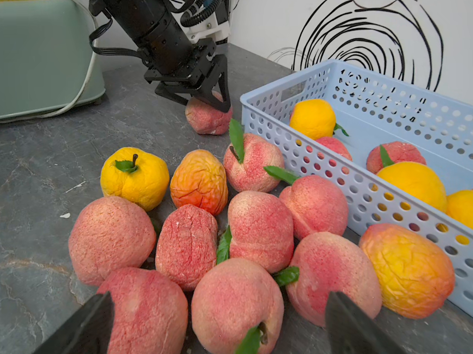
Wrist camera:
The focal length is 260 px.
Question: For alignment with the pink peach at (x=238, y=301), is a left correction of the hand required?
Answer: no

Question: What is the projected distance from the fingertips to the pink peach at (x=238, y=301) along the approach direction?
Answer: approx. 2.0 inches

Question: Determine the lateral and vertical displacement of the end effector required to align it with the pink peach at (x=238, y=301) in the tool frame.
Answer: 0.5 inches to the right / 2.8 inches down

